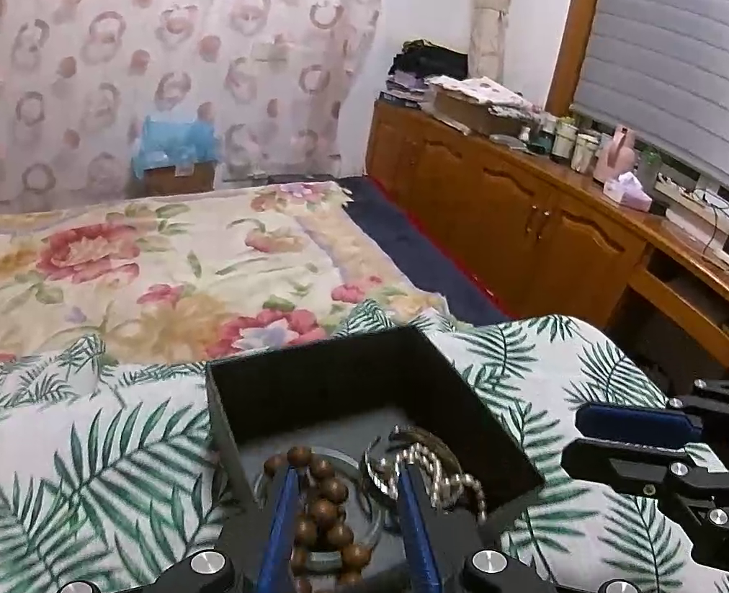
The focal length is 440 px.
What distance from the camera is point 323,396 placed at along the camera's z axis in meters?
0.250

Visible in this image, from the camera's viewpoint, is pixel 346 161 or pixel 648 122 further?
pixel 346 161

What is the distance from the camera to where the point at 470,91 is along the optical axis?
1608mm

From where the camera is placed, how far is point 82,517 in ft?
0.568

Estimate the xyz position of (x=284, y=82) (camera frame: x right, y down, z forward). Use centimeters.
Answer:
(-35.0, -99.9, 185.7)

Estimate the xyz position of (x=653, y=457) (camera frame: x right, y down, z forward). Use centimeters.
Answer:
(11.1, 5.6, 13.4)

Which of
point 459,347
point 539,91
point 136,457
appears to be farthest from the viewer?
point 539,91

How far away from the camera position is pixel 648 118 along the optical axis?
55.49 inches

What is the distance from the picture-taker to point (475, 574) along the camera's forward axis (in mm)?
67

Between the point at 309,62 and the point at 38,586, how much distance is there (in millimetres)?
2110

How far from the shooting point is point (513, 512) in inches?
7.10

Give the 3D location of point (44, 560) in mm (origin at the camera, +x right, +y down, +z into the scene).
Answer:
(-159, 123, 146)

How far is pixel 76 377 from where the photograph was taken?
0.526 m

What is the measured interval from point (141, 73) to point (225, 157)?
0.574 meters

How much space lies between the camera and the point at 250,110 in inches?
73.28

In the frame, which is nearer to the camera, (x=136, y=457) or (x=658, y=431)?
(x=658, y=431)

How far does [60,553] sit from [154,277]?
78.7 centimetres

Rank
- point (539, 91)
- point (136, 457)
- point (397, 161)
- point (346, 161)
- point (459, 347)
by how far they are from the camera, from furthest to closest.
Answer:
point (346, 161)
point (397, 161)
point (539, 91)
point (459, 347)
point (136, 457)

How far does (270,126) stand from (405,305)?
1.405 m

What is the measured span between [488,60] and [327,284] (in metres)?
1.598

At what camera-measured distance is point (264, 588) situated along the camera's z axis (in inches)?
2.60

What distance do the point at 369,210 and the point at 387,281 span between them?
15.77 inches

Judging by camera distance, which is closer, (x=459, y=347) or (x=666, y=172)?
(x=459, y=347)
